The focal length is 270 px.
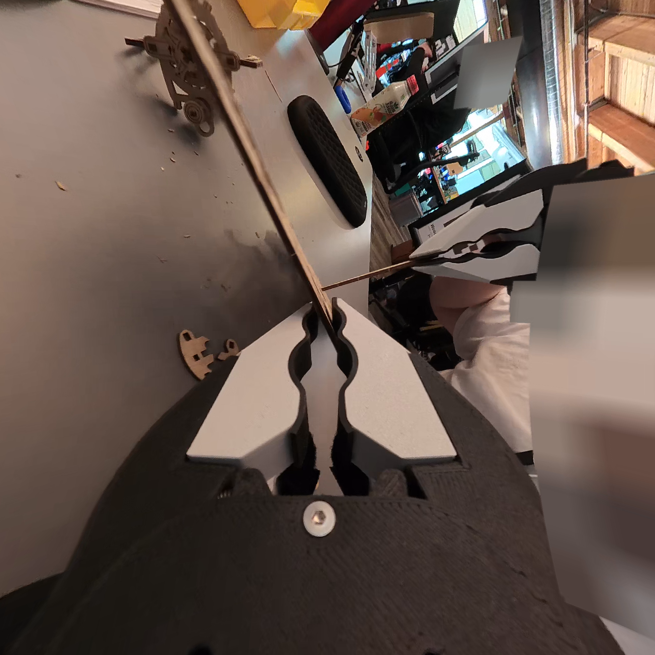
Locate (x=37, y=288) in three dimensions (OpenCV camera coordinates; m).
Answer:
(-0.109, -0.015, 0.103)

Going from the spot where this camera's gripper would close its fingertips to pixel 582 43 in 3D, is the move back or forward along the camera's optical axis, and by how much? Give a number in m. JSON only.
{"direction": "forward", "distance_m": 4.026}

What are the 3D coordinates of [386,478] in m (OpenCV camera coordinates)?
(0.013, 0.032, 0.059)

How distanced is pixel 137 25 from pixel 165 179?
117 mm

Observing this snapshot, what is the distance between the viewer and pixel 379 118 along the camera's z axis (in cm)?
76.1

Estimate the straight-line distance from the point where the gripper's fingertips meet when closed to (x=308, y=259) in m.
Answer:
0.14

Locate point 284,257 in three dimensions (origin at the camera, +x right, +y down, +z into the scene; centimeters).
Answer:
(-3.9, -6.3, 24.8)

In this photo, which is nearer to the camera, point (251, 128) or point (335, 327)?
point (335, 327)

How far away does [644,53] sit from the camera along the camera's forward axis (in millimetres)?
3112

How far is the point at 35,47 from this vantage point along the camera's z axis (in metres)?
0.13

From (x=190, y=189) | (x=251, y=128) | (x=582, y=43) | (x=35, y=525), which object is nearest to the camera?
(x=35, y=525)

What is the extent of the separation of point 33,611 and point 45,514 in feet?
0.08

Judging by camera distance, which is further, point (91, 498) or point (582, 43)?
point (582, 43)

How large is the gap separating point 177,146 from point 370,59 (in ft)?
4.31

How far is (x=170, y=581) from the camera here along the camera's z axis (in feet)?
0.14

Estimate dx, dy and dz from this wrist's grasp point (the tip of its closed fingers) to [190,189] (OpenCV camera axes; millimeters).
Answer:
(-89, -76, 27)

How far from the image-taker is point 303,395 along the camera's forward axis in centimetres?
8.0

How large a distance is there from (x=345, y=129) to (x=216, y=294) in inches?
22.48

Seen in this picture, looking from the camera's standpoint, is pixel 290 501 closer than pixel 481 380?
Yes

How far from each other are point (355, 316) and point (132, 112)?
7.09 inches

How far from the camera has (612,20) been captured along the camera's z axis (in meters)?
3.82

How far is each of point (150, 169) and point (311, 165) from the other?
0.831 ft

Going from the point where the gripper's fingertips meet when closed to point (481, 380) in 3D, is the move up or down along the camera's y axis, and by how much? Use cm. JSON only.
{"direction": "down", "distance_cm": 8.3}

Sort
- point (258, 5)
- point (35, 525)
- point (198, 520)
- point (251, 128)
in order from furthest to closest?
1. point (258, 5)
2. point (251, 128)
3. point (35, 525)
4. point (198, 520)

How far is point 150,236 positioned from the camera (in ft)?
0.48

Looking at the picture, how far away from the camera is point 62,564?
0.09 m

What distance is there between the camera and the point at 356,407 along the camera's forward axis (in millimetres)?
76
